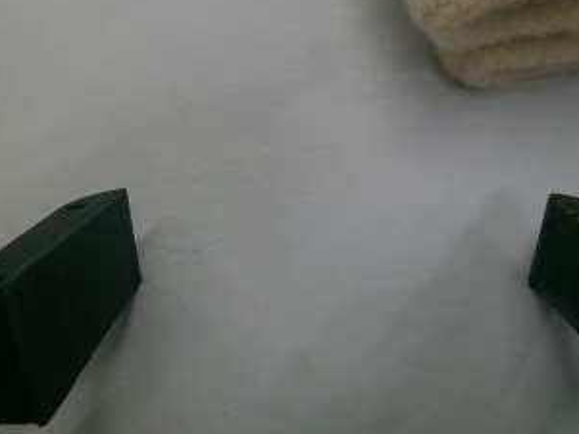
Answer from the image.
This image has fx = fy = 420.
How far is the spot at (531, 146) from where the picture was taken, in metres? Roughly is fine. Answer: approximately 0.11 m
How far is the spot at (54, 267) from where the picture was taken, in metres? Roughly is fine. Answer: approximately 0.07 m
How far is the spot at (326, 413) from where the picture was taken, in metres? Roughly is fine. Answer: approximately 0.09 m
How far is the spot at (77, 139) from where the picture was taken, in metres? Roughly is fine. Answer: approximately 0.11 m
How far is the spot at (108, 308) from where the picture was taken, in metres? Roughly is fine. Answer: approximately 0.08 m
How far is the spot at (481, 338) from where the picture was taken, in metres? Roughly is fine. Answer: approximately 0.09 m
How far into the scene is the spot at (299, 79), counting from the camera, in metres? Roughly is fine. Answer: approximately 0.12 m
